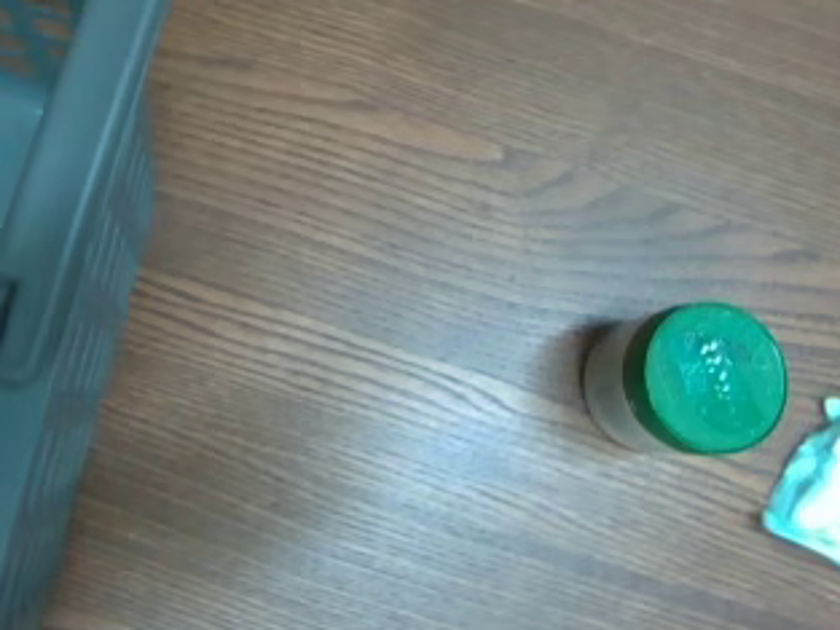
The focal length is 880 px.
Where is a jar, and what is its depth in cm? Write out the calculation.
Location: (688, 384)
Endpoints: (685, 306), (685, 451)
Size in pixels = 451 - 306 = 145 px
Physical size ~ 6.1 cm
Distance = focal length * physical size / size in pixels = 880 * 6.1 / 145 = 37.0 cm
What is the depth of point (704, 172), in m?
0.491
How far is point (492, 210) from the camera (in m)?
0.473
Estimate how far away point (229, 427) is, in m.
0.431
